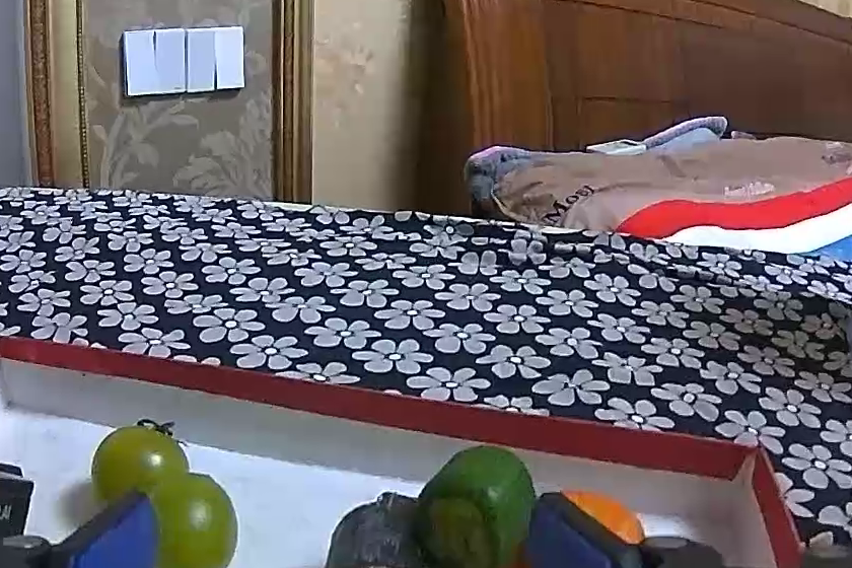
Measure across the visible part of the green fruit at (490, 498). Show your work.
Actual size ≈ 3.6 cm
Edge pixels: (432, 558), (524, 465)
Size in pixels = √((524 - 432)² + (558 - 465)²) = 131 px
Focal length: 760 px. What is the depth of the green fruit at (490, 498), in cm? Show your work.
Depth = focal length × actual size / size in pixels = 760 × 3.6 / 131 = 20.9 cm
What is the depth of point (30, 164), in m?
0.942
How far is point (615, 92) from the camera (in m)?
1.326
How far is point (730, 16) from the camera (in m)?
1.511
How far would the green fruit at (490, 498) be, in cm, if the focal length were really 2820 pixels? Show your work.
Depth = focal length × actual size / size in pixels = 2820 × 3.6 / 131 = 77.5 cm
